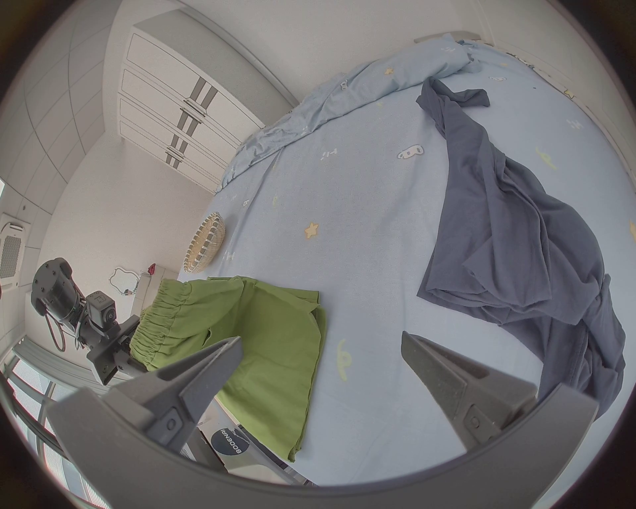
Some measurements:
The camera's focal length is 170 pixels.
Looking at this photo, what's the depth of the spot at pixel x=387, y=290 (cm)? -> Somewhere near 20.7 centimetres.
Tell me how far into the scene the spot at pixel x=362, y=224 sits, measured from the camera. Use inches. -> Close to 10.6 inches.
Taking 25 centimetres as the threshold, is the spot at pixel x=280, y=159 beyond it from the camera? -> yes
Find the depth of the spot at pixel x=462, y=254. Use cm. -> Around 14.9 centimetres.
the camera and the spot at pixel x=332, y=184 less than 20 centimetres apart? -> no
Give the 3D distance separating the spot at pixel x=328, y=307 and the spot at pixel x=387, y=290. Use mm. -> They're about 89 millimetres apart.
